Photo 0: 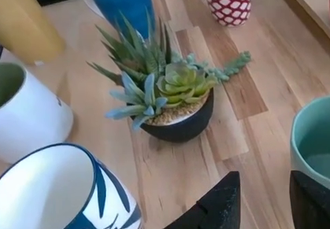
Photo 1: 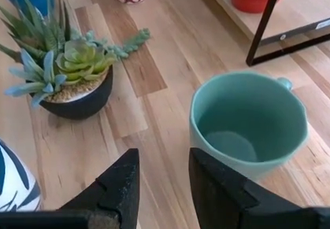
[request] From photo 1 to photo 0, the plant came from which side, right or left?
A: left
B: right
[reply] A
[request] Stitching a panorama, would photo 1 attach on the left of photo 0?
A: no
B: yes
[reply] A
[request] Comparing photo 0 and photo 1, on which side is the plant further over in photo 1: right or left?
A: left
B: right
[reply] A
